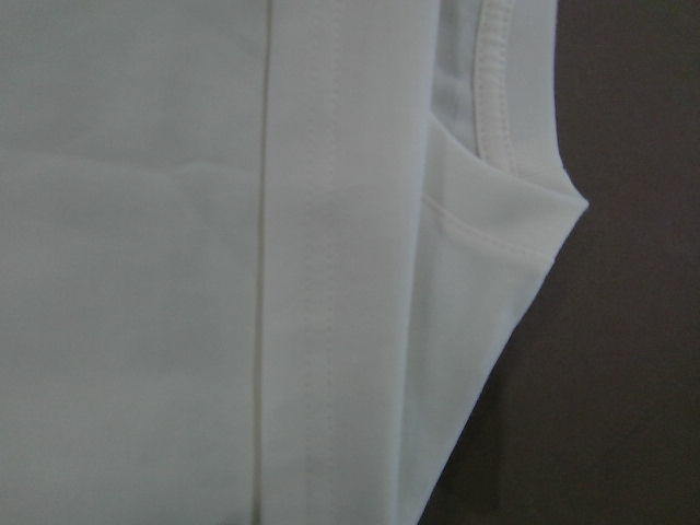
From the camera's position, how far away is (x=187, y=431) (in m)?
0.140

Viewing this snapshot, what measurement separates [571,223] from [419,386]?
70 millimetres

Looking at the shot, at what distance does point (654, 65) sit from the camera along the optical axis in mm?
175

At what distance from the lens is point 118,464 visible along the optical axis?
0.136m

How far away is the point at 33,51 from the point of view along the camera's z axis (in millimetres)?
130

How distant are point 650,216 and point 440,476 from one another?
113 millimetres

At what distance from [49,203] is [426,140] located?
0.104 metres

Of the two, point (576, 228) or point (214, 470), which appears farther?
point (576, 228)

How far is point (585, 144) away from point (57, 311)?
16.8 centimetres

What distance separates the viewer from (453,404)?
157 mm

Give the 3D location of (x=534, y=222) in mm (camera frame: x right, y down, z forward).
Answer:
(56, -12, 156)

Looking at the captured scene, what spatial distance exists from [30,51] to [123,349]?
0.081m

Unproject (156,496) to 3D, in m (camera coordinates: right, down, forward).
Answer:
(-0.053, 0.064, 0.138)

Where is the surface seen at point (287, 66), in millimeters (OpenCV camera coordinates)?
(-18, -55, 142)

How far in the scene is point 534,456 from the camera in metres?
0.164

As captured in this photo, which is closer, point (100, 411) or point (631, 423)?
point (100, 411)

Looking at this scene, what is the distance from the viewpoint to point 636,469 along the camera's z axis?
0.562 ft

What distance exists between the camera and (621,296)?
0.561 ft

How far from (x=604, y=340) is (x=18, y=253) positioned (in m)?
0.178

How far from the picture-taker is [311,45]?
0.469 ft
